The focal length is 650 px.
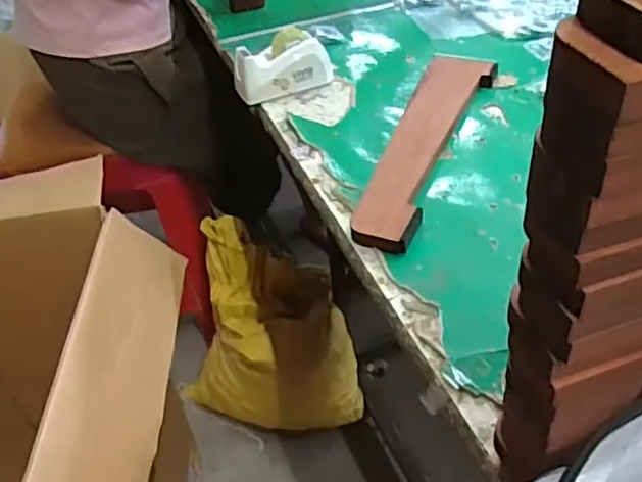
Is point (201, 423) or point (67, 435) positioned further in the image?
point (201, 423)

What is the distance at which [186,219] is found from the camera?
1.268 meters

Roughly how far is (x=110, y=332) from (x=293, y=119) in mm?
313

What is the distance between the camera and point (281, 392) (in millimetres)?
1099

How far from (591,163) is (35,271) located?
3.107ft

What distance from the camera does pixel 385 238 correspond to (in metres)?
0.568

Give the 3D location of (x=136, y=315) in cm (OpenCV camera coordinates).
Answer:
(-20.9, 8.4, 73.7)

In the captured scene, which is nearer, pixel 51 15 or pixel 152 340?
pixel 152 340

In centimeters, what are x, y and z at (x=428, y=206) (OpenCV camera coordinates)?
(10.2, -3.3, 62.1)

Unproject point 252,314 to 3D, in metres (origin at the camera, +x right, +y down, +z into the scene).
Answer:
(-0.118, 0.126, 1.127)

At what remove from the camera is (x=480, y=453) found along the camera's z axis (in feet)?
1.421

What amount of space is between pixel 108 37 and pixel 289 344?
568 mm

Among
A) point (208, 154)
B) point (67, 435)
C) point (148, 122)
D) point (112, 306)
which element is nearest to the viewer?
point (67, 435)

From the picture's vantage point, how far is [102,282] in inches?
28.77

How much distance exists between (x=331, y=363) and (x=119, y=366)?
1.681 ft

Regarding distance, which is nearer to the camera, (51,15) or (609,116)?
(609,116)

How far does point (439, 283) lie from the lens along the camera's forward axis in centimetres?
55.4

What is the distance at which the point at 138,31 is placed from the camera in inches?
39.62

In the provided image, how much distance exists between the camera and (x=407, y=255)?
0.581 meters

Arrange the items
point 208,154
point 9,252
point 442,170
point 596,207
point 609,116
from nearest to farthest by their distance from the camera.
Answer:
point 609,116 < point 596,207 < point 442,170 < point 9,252 < point 208,154

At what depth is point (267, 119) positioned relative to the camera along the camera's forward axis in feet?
2.543

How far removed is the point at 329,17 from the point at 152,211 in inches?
19.22

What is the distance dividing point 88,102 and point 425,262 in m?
0.752
